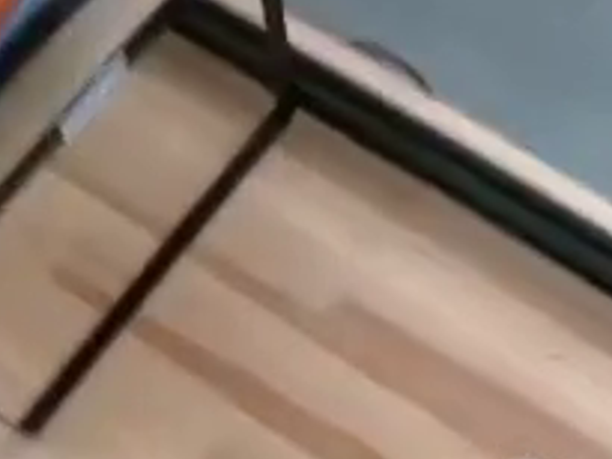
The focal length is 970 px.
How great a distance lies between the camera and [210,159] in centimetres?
49.4

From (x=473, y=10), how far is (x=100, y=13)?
4.360 feet

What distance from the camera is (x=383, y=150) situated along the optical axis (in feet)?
1.59

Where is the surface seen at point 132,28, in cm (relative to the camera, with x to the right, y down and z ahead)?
(-5.7, -6.7, 34.6)

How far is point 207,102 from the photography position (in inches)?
19.98

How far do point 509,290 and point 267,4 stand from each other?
0.17 meters

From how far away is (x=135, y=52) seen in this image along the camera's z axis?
35.3 centimetres

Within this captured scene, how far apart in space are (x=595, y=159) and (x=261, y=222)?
3.584 ft

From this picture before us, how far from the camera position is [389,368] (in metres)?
0.44

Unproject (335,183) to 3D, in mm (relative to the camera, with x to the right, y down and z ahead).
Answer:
(16, -22, 485)

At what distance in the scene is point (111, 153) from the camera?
1.637 feet

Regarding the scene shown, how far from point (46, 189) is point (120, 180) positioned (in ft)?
0.12

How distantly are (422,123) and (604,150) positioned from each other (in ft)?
3.51

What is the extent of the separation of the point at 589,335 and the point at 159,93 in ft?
0.81

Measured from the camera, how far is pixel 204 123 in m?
0.50

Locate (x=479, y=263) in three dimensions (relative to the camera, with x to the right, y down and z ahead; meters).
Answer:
(0.084, 0.017, 0.462)

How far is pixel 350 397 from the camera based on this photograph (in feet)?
1.44

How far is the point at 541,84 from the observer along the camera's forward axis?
1.52 meters
